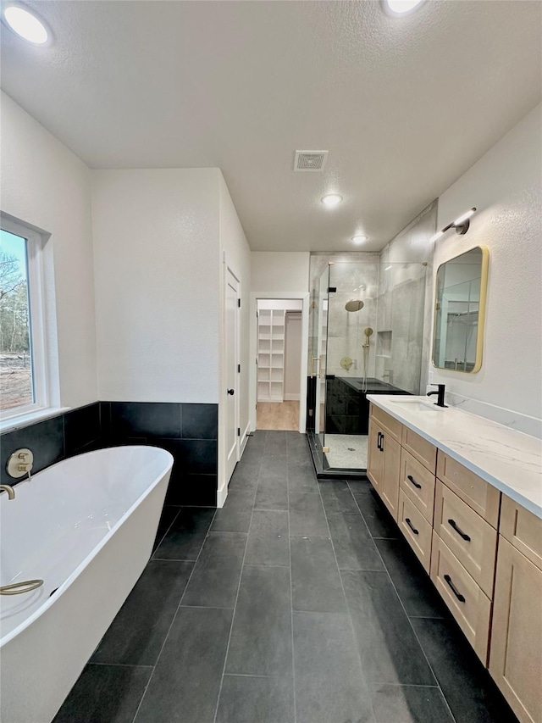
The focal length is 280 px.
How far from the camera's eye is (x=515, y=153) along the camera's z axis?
1.61m

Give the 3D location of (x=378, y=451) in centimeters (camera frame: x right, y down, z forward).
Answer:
(87, 72, 222)

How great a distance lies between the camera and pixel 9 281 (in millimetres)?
1655

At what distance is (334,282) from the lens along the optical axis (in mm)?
3689

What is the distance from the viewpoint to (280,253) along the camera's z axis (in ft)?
13.2

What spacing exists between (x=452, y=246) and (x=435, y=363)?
0.97 metres

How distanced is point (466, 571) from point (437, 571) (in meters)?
0.27

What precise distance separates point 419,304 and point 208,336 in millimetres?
2158

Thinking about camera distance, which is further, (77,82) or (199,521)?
(199,521)

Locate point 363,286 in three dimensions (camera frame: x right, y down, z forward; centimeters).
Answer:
(132, -106, 393)

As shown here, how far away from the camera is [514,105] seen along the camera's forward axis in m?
1.47

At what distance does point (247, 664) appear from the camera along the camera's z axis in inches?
46.1

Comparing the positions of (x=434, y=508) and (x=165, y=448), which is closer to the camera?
(x=434, y=508)

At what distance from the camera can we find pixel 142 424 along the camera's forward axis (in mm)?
2252

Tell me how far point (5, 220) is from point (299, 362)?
5.41 m

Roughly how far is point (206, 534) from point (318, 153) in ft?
9.02

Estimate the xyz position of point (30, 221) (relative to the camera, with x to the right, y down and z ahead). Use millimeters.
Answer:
(-1428, -828, 1632)

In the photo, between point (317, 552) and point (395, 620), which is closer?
point (395, 620)

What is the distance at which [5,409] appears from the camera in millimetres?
1621

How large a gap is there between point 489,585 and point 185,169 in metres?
2.93

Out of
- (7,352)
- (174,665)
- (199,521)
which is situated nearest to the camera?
(174,665)

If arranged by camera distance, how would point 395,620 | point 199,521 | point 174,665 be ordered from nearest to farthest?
point 174,665 → point 395,620 → point 199,521

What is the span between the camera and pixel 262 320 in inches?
242
